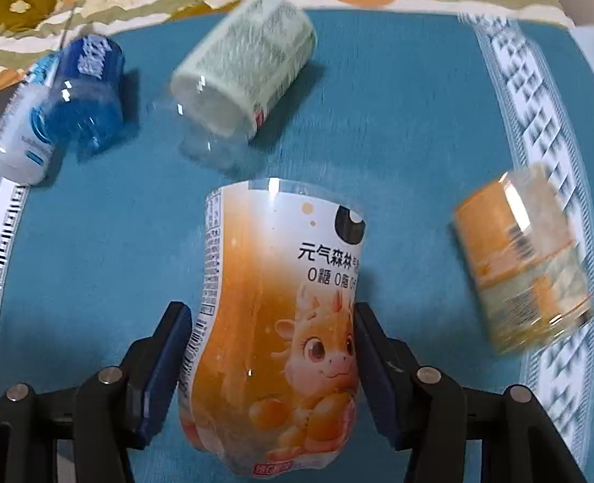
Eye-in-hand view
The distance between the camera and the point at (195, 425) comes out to 3.4 inches.
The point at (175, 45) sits 9.9 inches from the camera.
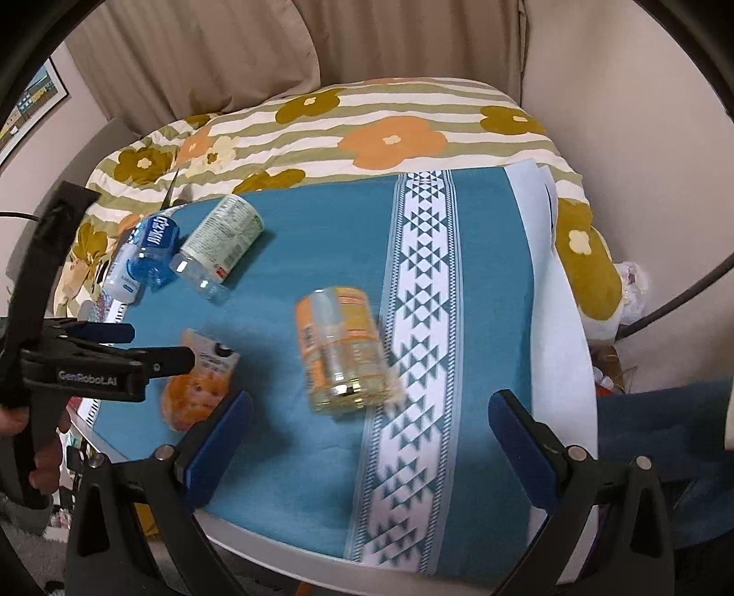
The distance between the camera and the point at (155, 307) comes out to 12.0 inches.
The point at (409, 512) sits 6.8 inches from the camera.
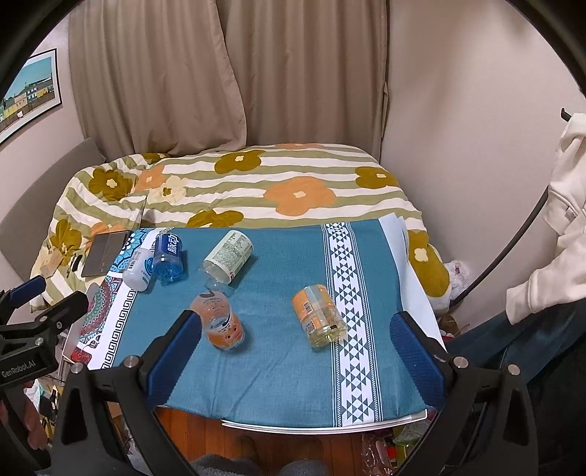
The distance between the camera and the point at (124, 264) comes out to 17.6 inches.
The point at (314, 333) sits 11.6 inches from the camera.
